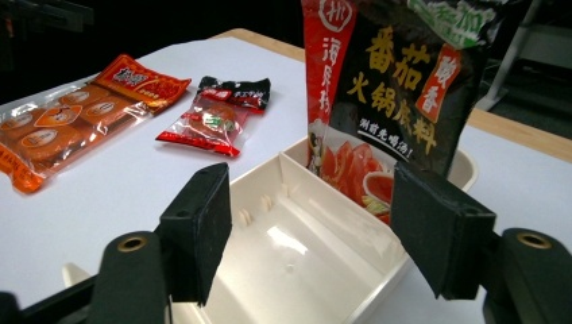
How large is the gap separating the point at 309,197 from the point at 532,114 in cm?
169.6

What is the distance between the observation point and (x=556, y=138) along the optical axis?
1.155 ft

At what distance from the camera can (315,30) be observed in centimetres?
21.1

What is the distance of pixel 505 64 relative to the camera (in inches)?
54.10

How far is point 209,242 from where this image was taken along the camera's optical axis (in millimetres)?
76

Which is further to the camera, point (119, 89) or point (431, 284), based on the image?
point (119, 89)

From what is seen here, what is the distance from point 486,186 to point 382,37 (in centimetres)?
21.5

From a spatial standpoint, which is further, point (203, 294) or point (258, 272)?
point (258, 272)

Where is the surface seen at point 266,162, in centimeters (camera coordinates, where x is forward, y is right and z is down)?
(25.9, -1.7, 0.1)

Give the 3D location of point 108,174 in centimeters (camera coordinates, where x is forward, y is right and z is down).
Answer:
(33.9, -20.6, 1.5)

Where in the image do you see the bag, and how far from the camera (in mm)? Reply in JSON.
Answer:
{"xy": [398, 87], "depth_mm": 162}

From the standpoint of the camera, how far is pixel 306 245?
9.96 inches

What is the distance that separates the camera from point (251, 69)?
0.51 meters

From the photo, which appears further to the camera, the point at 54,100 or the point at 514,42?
the point at 514,42

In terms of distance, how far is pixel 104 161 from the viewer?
35.7 cm

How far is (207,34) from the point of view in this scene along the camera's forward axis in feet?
4.54

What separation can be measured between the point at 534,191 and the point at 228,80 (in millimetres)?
427

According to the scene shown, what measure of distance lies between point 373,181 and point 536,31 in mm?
1608
